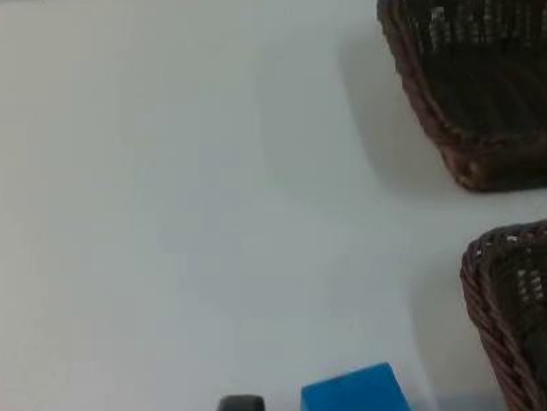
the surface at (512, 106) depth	601 mm
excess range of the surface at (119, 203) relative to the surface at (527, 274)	95 mm
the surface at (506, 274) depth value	466 mm
